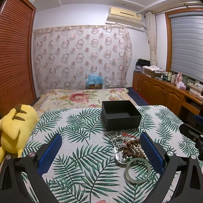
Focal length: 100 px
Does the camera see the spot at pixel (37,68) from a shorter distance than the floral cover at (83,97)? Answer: no
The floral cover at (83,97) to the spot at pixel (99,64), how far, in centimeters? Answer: ~115.2 centimeters
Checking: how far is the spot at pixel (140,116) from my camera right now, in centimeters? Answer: ~31.7 centimeters
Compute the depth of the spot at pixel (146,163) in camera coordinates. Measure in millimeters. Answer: ~200 millimeters
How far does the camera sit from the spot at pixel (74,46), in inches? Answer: ~71.1 inches
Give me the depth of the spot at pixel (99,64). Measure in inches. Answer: ~83.0 inches
